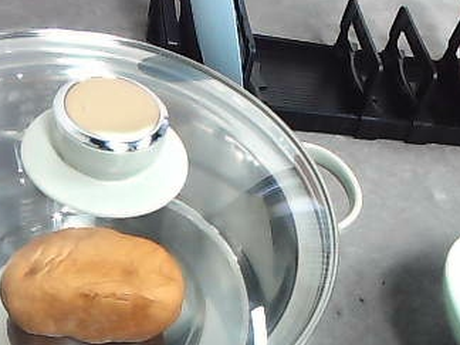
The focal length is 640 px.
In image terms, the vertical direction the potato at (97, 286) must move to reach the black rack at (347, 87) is up.
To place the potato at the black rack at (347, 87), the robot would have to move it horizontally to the right in the image.
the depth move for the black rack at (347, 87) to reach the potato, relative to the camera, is closer
